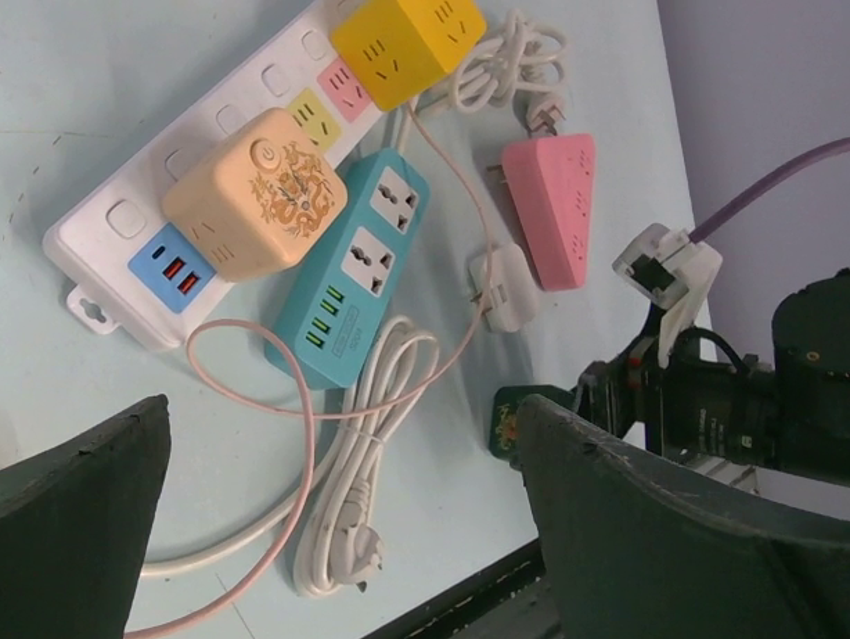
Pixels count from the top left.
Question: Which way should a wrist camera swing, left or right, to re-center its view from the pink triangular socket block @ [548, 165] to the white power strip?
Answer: Left

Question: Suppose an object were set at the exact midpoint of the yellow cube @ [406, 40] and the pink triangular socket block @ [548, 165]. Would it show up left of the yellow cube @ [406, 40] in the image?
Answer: No

